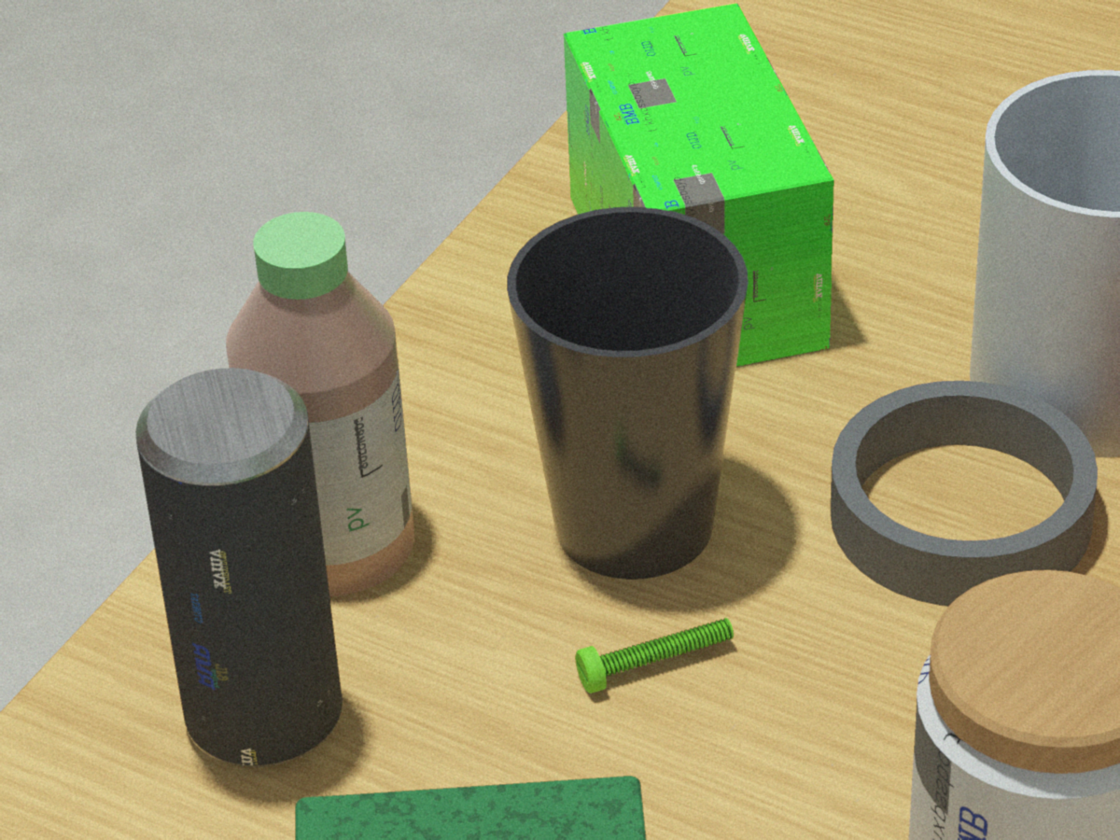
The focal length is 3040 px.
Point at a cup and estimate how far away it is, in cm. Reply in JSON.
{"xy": [630, 407], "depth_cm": 99.8}
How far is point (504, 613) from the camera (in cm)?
105.2
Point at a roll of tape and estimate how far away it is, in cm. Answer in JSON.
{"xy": [965, 425], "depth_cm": 110.2}
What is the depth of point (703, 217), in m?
1.096
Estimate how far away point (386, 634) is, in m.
1.047
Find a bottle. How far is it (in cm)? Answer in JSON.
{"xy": [339, 389], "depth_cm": 100.2}
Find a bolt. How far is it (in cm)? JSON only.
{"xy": [647, 652], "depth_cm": 102.2}
